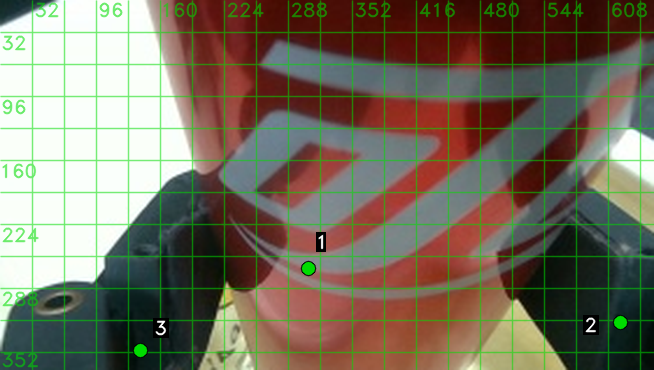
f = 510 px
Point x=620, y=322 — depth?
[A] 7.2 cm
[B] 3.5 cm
[A]

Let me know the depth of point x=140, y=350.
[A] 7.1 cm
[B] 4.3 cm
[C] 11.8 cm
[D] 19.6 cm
[A]

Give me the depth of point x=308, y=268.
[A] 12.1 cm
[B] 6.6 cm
[B]

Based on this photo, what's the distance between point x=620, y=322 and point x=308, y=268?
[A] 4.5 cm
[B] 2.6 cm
[A]

